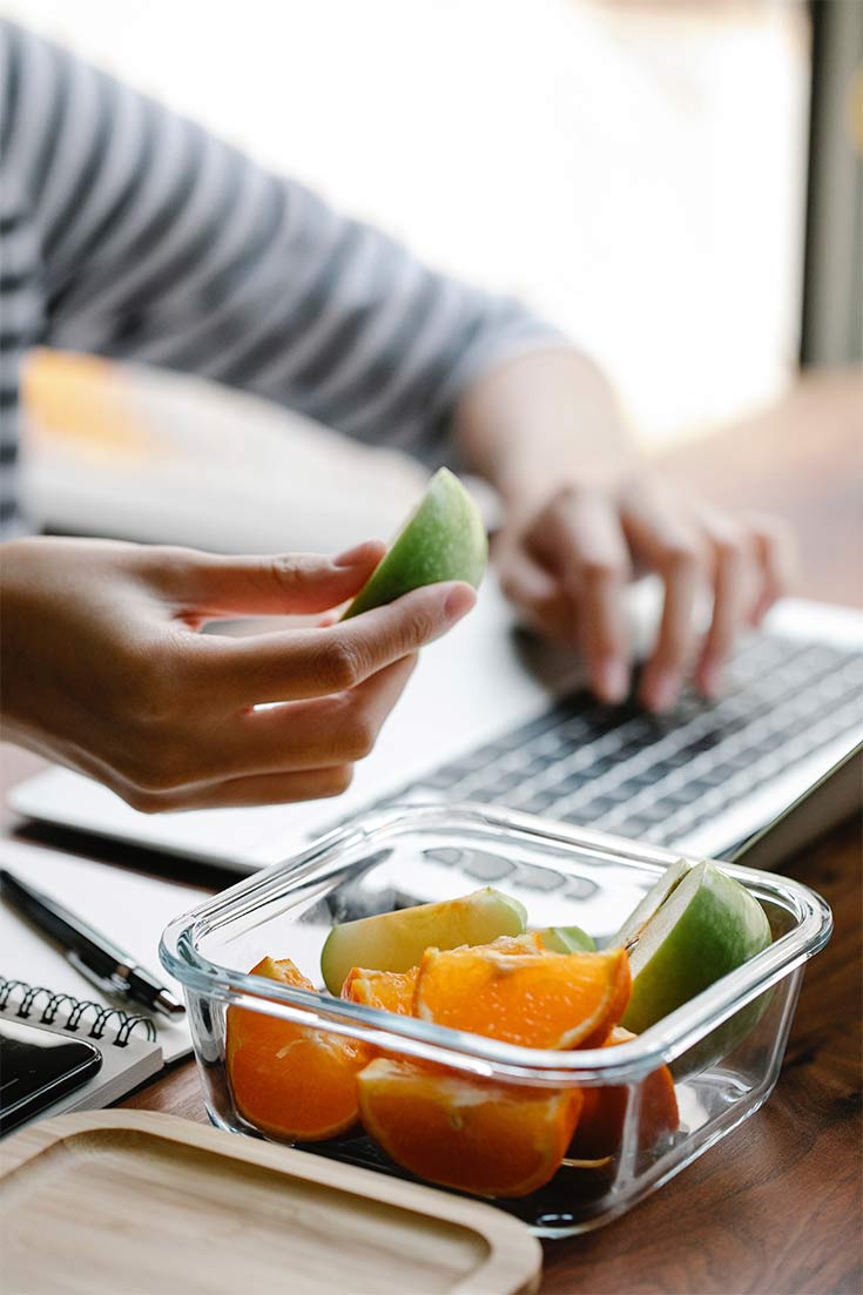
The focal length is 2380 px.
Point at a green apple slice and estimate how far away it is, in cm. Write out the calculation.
Position in the image: (419, 932)
Endpoints: (321, 960), (523, 904)
Span in pixels = sqrt((523 - 321)^2 + (960 - 904)^2) = 210 px
True span: about 6.7 cm
Distance = focal length * true span / span in pixels = 2380 * 6.7 / 210 = 75.9 cm
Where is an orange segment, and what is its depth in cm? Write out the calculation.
Position in the image: (466, 1127)
Endpoints: (361, 1101), (565, 1151)
Span in pixels = sqrt((565 - 361)^2 + (1151 - 1101)^2) = 210 px
True span: about 6.0 cm
Distance = focal length * true span / span in pixels = 2380 * 6.0 / 210 = 68.0 cm
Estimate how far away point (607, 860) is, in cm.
81.6
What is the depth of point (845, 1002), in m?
0.853
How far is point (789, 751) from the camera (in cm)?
106.4
